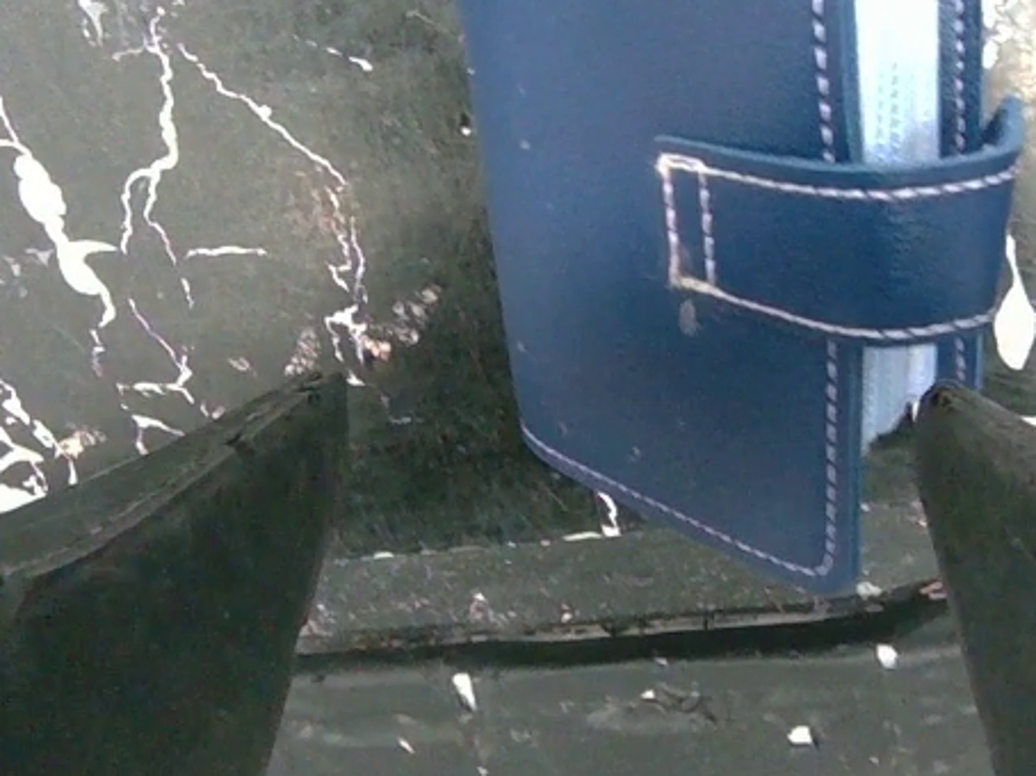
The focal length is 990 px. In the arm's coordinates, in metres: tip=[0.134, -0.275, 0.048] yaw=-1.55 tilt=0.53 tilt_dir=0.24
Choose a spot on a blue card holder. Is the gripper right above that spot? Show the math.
Blue card holder: pixel (749, 156)
Spot straight below the gripper: (625, 402)
Error right in the picture ≈ 0.017 m
Error up in the picture ≈ 0.043 m
Picture right, in the arm's axes = (cos(yaw), sin(yaw)) = (cos(-1.55), sin(-1.55)) = (0.021, -1.000)
Picture up, in the arm's axes = (-sin(yaw), cos(yaw)) = (1.000, 0.021)
Move = error right · picture right + error up · picture up = 0.017 · (0.021, -1.000) + 0.043 · (1.000, 0.021) = (0.043, -0.016) m
Goal = tip + move = (0.134, -0.275) + (0.043, -0.016) = (0.177, -0.291) m
Distance to move = √(0.043² + (-0.016)²) = 0.046 m
Lined up (within 0.02 m)? 0.046 ≥ 0.02, so no
